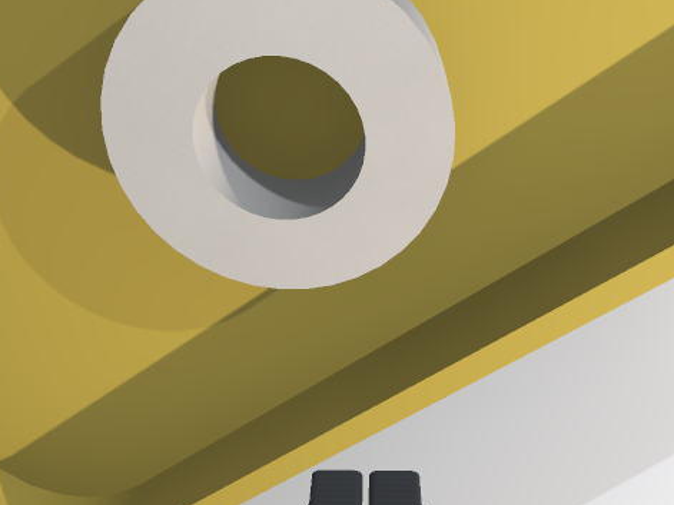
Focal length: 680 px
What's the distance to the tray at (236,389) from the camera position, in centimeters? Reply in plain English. The camera is separated from the tray at (236,389) by 18.5 cm.
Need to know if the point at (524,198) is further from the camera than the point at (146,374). no
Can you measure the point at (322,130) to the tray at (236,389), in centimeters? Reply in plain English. The point at (322,130) and the tray at (236,389) are 7.8 cm apart.
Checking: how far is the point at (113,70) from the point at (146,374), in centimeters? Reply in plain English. The distance of the point at (113,70) from the point at (146,374) is about 8.9 cm.
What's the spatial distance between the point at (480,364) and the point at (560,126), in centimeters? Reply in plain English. Measured point to point, the point at (480,364) and the point at (560,126) are 5.4 cm apart.
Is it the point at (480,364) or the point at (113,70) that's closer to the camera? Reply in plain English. For the point at (480,364) versus the point at (113,70), closer to the camera is the point at (113,70).
